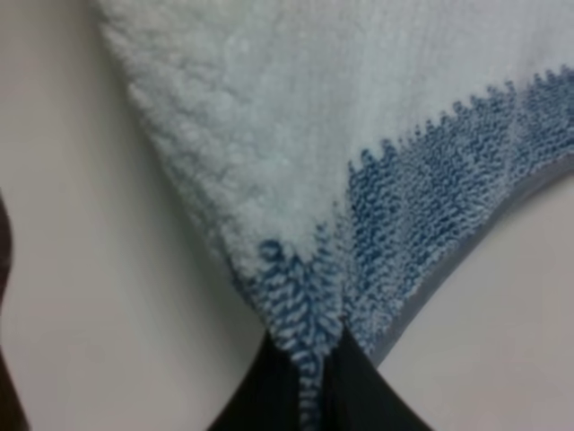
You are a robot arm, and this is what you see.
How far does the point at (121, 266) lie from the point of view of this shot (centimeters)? That's 22.1 cm.
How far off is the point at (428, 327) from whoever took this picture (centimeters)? Close to 24.1 cm.
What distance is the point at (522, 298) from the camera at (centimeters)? Close to 24.3 cm.
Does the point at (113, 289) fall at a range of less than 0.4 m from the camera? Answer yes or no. yes
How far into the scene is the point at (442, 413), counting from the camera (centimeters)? Roughly 24.7 cm from the viewpoint.
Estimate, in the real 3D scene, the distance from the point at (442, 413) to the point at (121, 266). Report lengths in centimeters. About 15.5 cm apart.
